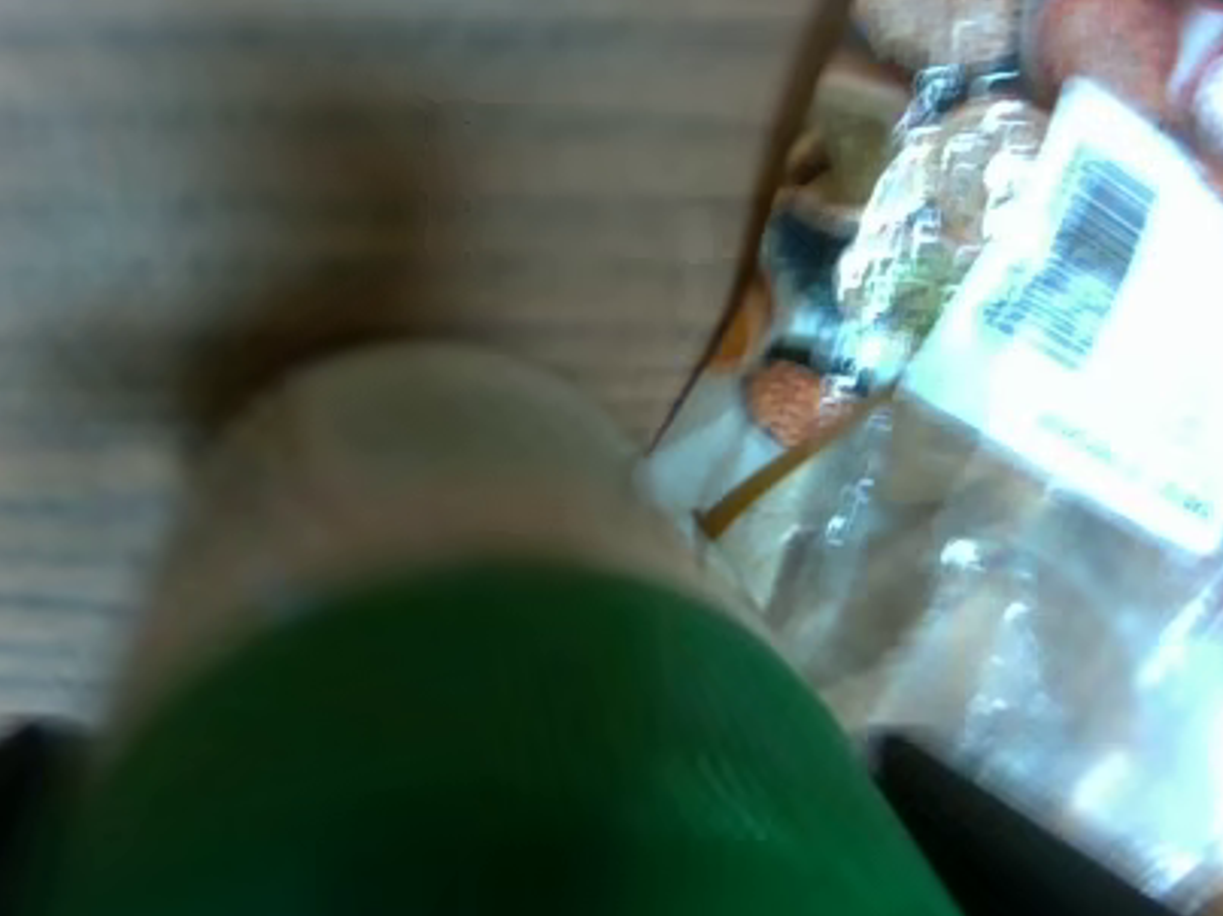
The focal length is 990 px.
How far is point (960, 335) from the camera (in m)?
0.11
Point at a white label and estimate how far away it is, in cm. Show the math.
Position in the image: (1136, 329)
Endpoints: (1051, 479), (1213, 195)
Apparent size = √((1213 - 1051)² + (479 - 195)²) = 327 px
True size ≈ 3.7 cm
Depth = focal length · true size / apparent size = 990 · 3.7 / 327 = 11.2 cm
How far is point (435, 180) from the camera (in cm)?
12.4
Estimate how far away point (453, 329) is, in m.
0.13
